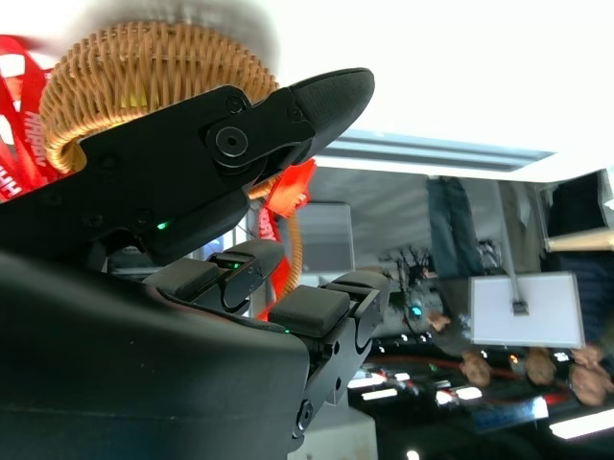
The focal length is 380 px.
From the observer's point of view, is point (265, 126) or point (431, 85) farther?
point (431, 85)

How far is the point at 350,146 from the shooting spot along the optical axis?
47.7 centimetres

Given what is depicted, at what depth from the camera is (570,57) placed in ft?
1.079

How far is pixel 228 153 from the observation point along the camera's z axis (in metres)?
0.079

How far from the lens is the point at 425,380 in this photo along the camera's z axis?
152.58 inches

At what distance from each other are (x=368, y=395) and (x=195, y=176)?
425.5cm

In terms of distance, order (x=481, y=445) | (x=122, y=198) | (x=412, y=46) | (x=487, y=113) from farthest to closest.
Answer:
(x=481, y=445)
(x=487, y=113)
(x=412, y=46)
(x=122, y=198)

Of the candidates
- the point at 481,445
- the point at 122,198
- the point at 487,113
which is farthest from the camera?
the point at 481,445

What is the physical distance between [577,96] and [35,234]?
497 mm

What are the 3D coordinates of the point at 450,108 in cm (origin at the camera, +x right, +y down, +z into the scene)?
(15.1, -13.3, 40.5)

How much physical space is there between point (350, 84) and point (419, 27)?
217 mm

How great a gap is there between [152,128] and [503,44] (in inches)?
12.71

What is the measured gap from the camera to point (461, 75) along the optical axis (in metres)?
0.341

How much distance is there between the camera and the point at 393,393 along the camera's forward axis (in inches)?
153.71

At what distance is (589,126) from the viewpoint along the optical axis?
487 millimetres

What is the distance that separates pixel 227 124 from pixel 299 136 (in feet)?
0.057

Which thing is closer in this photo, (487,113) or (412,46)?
(412,46)

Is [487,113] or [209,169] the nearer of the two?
[209,169]

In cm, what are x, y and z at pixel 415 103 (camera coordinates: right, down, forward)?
(10.9, -13.3, 38.6)

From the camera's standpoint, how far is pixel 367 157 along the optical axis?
51.9cm

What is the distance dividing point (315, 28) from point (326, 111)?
0.204 meters

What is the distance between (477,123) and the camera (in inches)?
17.62

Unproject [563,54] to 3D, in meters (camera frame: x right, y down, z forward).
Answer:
(0.219, -0.154, 0.323)
